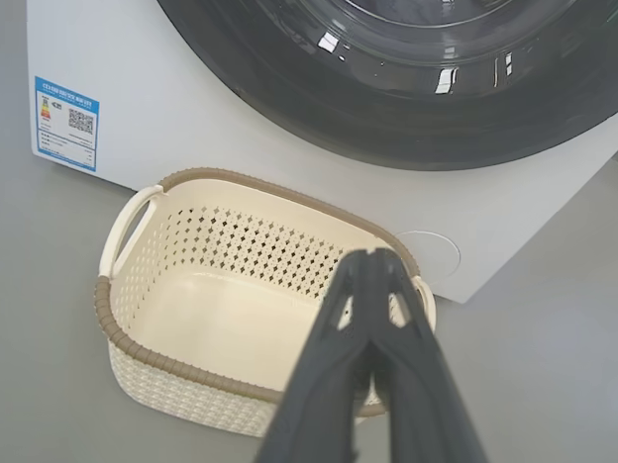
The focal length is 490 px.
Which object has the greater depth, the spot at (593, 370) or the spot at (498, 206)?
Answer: the spot at (593, 370)
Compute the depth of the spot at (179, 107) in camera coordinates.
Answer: approx. 0.510 metres
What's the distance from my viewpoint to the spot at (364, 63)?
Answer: approx. 0.414 metres
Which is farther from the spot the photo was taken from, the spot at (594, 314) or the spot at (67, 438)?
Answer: the spot at (594, 314)
